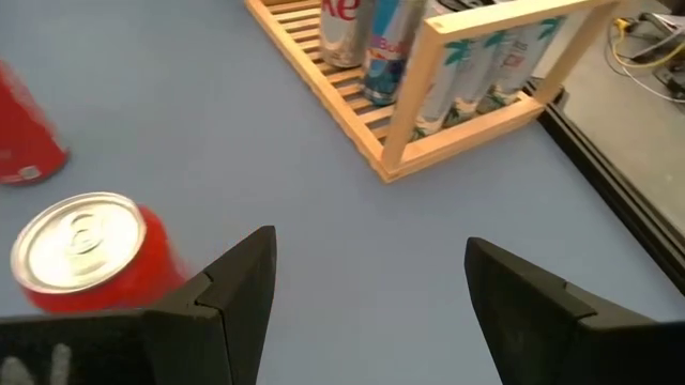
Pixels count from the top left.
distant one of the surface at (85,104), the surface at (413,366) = surface at (85,104)
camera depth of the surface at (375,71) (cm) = 40.1
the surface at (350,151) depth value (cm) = 38.7
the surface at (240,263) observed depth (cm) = 7.3
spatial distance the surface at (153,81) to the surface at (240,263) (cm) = 42.2
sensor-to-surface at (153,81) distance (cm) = 41.0
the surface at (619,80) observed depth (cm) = 222.5
